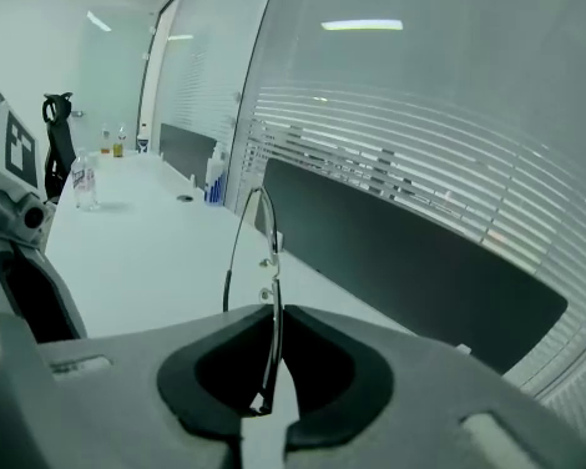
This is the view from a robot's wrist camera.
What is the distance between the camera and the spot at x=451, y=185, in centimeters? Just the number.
31.6
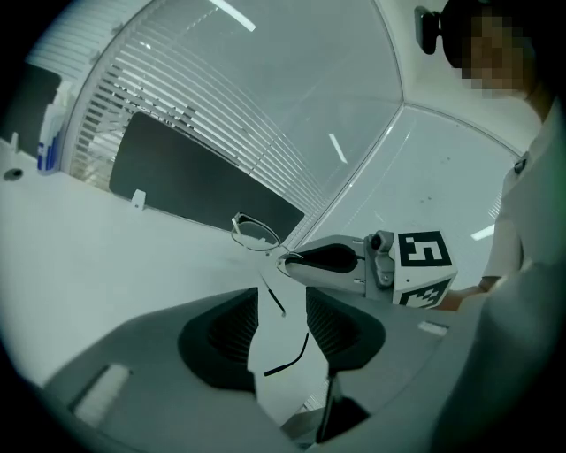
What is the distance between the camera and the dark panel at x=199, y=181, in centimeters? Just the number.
36.7
